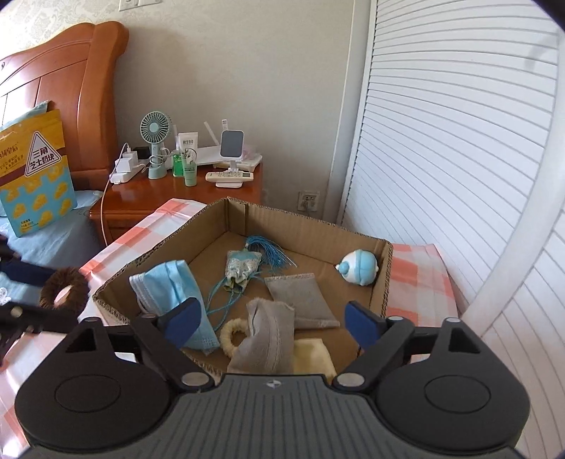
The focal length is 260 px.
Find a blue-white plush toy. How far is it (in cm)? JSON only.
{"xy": [357, 267], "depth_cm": 31.6}
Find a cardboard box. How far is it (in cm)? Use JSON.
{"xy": [316, 244], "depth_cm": 37.2}
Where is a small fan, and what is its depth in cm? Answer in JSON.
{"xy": [155, 123], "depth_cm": 68.5}
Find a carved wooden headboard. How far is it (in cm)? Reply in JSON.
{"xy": [87, 66], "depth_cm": 55.6}
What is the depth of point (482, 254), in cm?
31.2
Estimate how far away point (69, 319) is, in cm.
12.3
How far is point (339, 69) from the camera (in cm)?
76.2
